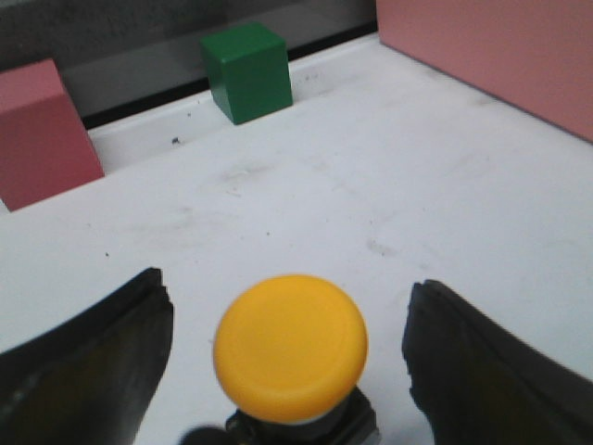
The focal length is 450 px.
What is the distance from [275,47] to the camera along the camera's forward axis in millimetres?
314

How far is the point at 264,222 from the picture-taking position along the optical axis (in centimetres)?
25.3

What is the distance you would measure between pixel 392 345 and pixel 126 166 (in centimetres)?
21.4

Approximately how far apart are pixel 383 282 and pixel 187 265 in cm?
9.9

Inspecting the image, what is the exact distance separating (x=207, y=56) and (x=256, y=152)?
0.084 meters

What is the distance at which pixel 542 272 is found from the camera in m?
0.207

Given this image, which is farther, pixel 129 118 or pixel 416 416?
pixel 129 118

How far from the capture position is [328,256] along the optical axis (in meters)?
0.228

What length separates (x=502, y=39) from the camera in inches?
11.26

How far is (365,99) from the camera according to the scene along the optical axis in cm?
34.3

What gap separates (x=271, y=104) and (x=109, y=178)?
0.407 ft

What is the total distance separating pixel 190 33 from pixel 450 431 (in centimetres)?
33.1

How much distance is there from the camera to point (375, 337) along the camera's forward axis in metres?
0.191

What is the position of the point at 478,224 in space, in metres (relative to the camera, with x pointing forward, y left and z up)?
(0.234, -0.093, -0.012)

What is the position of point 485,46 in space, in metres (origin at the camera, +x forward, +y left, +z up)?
(0.301, -0.123, 0.102)

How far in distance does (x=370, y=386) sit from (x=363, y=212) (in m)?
0.099

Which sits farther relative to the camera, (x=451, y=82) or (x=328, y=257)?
(x=451, y=82)

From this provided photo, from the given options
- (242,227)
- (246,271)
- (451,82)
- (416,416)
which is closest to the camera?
(416,416)

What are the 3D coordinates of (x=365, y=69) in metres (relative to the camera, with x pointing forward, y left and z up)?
(0.378, -0.057, 0.110)

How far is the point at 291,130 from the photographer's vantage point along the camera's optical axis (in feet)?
1.060

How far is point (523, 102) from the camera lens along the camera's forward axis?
0.293 metres

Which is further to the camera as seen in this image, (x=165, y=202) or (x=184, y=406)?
(x=165, y=202)

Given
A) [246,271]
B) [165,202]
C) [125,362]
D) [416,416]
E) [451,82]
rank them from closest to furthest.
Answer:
[125,362]
[416,416]
[246,271]
[165,202]
[451,82]
